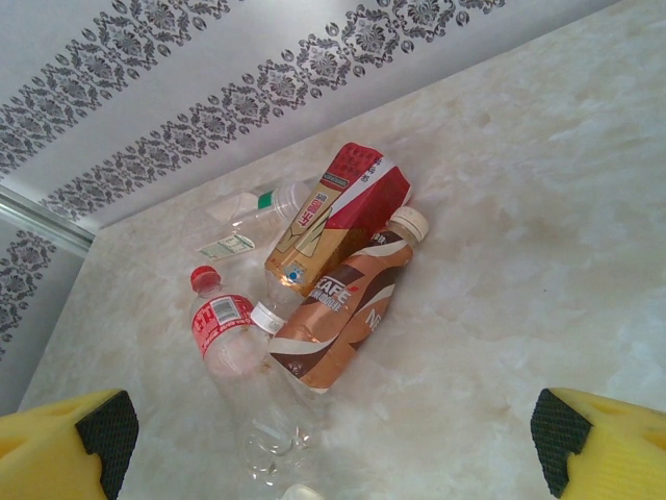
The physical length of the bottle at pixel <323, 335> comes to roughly 16.3 centimeters.
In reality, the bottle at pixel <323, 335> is 5.2 centimeters wide.
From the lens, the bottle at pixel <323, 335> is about 29.8 centimeters away.
